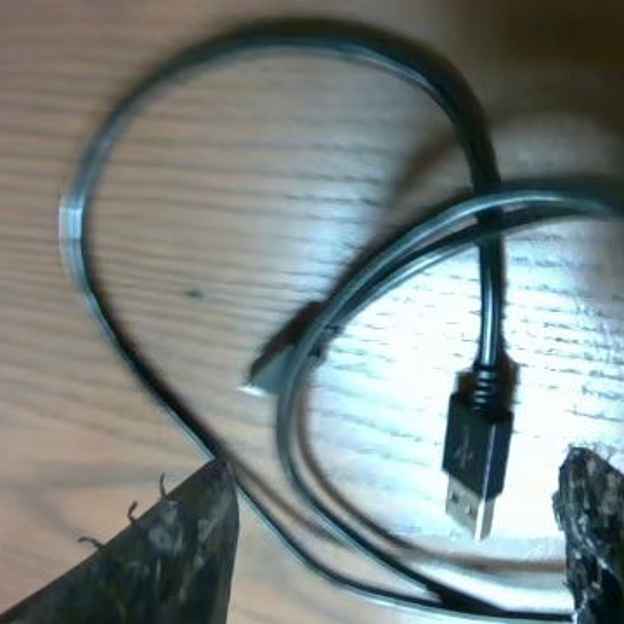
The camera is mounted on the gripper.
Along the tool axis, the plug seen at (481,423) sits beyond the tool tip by 34 millimetres.
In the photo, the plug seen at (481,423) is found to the right of the gripper.
